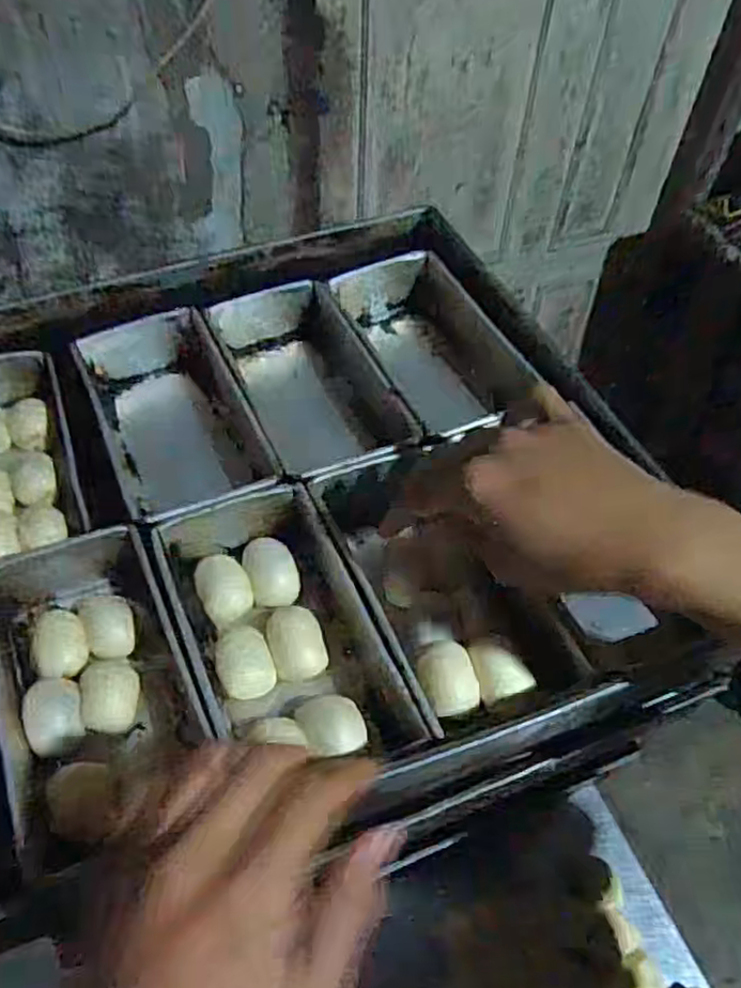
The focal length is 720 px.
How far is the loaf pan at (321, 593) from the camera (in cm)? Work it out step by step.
Opposite edges: (244, 494), (393, 754)
Physical size ~ 17.9 cm
Apparent size = sqrt((393 - 244)**2 + (754 - 494)**2) = 300 px
Depth = focal length * physical size / apparent size = 720 * 17.9 / 300 = 43.0 cm
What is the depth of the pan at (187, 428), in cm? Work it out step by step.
Opposite edges: (143, 317), (208, 502)
Physical size ~ 14.8 cm
Apparent size = sqrt((208 - 143)**2 + (502 - 317)**2) = 196 px
Depth = focal length * physical size / apparent size = 720 * 14.8 / 196 = 54.4 cm
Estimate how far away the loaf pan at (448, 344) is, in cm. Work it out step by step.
Opposite edges: (382, 260), (492, 418)
Physical size ~ 15.1 cm
Apparent size = sqrt((492 - 382)**2 + (418 - 260)**2) = 193 px
Depth = focal length * physical size / apparent size = 720 * 15.1 / 193 = 56.3 cm
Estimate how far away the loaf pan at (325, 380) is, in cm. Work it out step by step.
Opposite edges: (267, 290), (355, 459)
Physical size ~ 14.8 cm
Apparent size = sqrt((355 - 267)**2 + (459 - 290)**2) = 191 px
Depth = focal length * physical size / apparent size = 720 * 14.8 / 191 = 55.8 cm
